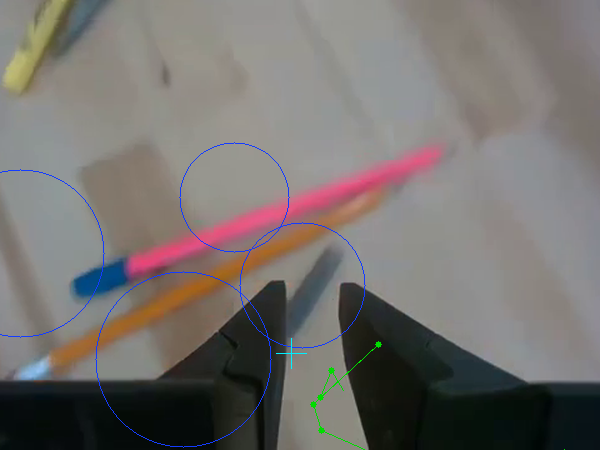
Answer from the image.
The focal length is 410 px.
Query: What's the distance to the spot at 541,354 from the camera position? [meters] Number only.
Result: 0.186
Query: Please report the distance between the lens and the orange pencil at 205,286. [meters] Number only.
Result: 0.173
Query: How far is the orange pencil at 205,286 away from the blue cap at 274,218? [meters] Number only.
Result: 0.042
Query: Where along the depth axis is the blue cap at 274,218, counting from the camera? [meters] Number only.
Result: 0.180
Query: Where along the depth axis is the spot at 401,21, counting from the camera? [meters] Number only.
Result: 0.207
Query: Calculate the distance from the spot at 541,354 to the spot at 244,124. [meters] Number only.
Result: 0.170
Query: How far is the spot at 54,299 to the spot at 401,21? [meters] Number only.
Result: 0.210
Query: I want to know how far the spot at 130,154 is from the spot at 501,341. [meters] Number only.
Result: 0.188
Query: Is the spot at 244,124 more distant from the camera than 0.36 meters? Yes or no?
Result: No.
